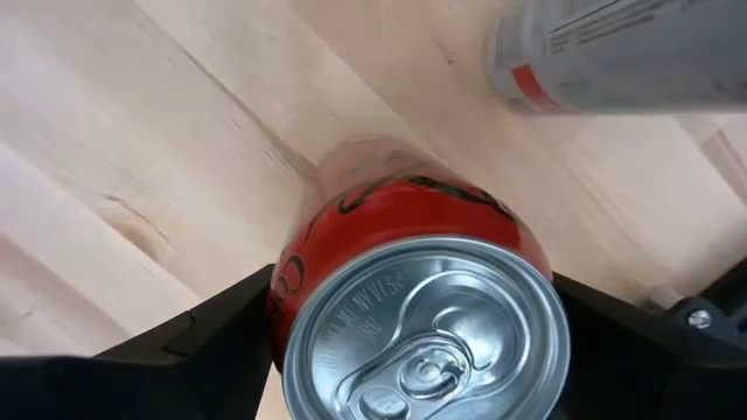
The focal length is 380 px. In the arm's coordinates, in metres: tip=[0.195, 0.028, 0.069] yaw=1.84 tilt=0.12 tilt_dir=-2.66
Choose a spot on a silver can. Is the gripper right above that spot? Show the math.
Silver can: at (428, 340)
Spot straight below the gripper: (408, 277)
Error right in the picture ≈ 0.001 m
Error up in the picture ≈ 0.004 m
Picture right, in the arm's axes = (cos(yaw), sin(yaw)) = (cos(1.84), sin(1.84)) = (-0.266, 0.964)
Picture up, in the arm's axes = (-sin(yaw), cos(yaw)) = (-0.964, -0.266)
Move = error right × picture right + error up × picture up = 0.001 × (-0.266, 0.964) + 0.004 × (-0.964, -0.266) = (-0.004, 0.000) m
New position = tip + move = (0.195, 0.028) + (-0.004, 0.000) = (0.191, 0.028) m
Length of the move = √((-0.004)² + 0.000²) = 0.004 m
Lined up (within 0.02 m)? 0.004 < 0.02, so yes
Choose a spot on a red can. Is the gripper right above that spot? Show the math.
Red can: at (388, 197)
Spot straight below the gripper: (408, 277)
Error right in the picture ≈ -0.007 m
Error up in the picture ≈ 0.028 m
Picture right, in the arm's axes = (cos(yaw), sin(yaw)) = (cos(1.84), sin(1.84)) = (-0.266, 0.964)
Picture up, in the arm's axes = (-sin(yaw), cos(yaw)) = (-0.964, -0.266)
Move = error right × picture right + error up × picture up = -0.007 × (-0.266, 0.964) + 0.028 × (-0.964, -0.266) = (-0.025, -0.014) m
New position = tip + move = (0.195, 0.028) + (-0.025, -0.014) = (0.170, 0.014) m
Length of the move = √((-0.025)² + (-0.014)²) = 0.029 m
Lined up (within 0.02 m)? 0.029 ≥ 0.02, so no
